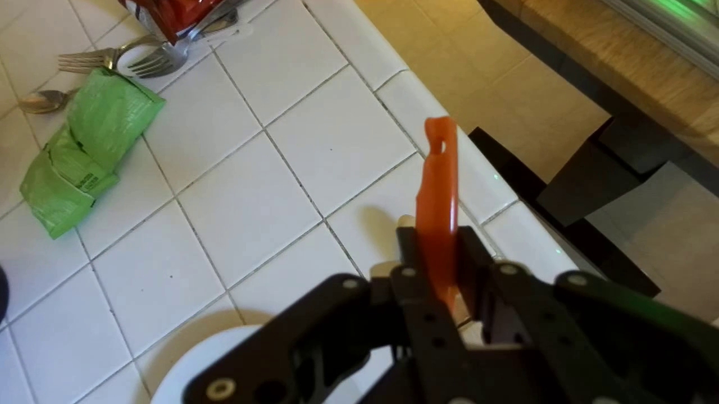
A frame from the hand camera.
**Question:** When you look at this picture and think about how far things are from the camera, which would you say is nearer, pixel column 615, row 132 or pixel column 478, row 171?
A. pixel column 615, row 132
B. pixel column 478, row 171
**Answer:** B

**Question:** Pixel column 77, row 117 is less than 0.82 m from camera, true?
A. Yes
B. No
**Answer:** A

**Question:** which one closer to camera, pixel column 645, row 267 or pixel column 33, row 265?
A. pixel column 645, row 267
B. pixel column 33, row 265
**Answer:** B

